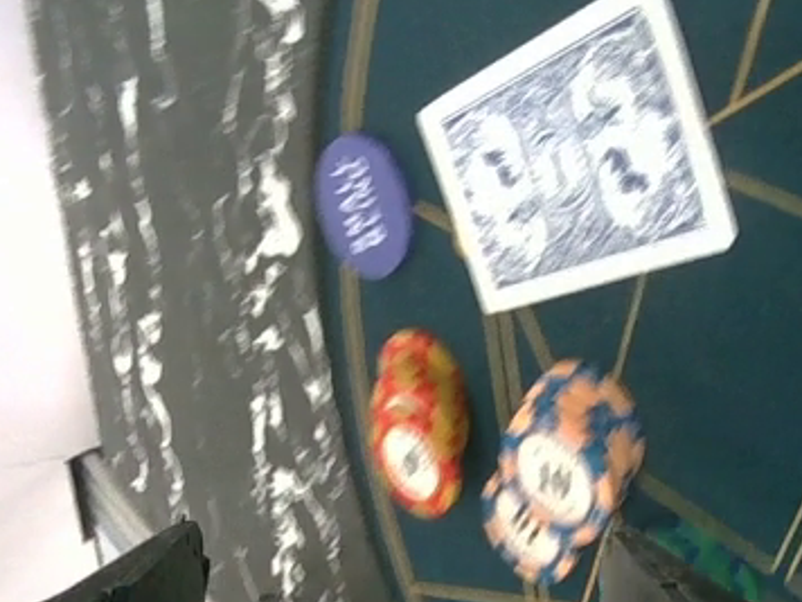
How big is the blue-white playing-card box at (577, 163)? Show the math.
Actual size ≈ 6.4 cm
Edge pixels: (535, 39), (617, 278)
Size in the image = √((617 − 535)² + (278 − 39)²) = 253 px
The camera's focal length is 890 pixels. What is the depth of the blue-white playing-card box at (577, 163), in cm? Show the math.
Distance = focal length × actual size / size in the image = 890 × 6.4 / 253 = 22.5 cm
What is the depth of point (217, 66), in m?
0.349
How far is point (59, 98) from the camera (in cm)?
48.1
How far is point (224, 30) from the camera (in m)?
0.337
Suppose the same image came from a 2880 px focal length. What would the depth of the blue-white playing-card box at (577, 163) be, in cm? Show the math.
Distance = focal length × actual size / size in the image = 2880 × 6.4 / 253 = 72.9 cm
